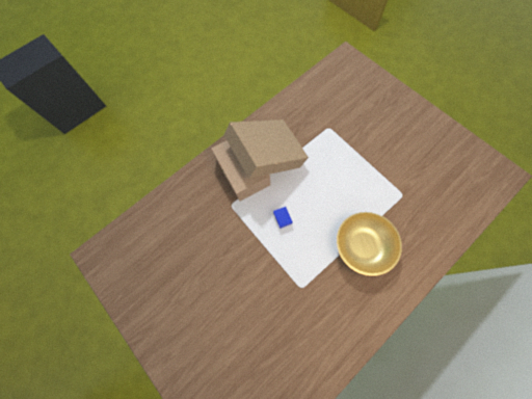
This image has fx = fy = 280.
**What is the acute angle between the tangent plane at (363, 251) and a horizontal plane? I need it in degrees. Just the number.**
0

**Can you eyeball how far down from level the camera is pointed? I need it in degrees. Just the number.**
70

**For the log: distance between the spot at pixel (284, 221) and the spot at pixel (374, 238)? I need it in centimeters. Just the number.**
18.3

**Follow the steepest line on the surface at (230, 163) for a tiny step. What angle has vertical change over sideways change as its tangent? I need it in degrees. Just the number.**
0

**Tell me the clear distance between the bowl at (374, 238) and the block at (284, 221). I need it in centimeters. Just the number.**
8.8

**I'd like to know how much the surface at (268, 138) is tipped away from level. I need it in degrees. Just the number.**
33

